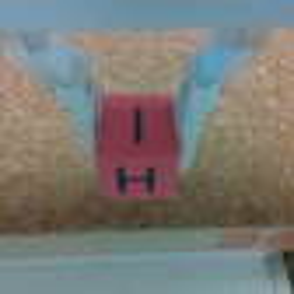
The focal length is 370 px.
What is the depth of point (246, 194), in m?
0.207
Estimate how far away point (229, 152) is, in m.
0.223
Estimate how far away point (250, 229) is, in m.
0.198
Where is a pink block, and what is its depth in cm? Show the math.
Pixel: (138, 145)
Opposite edges: (96, 147), (176, 147)
Size in the image = 176 - 96 = 80 px
True size ≈ 3.6 cm
Depth = focal length × true size / size in the image = 370 × 3.6 / 80 = 16.6 cm
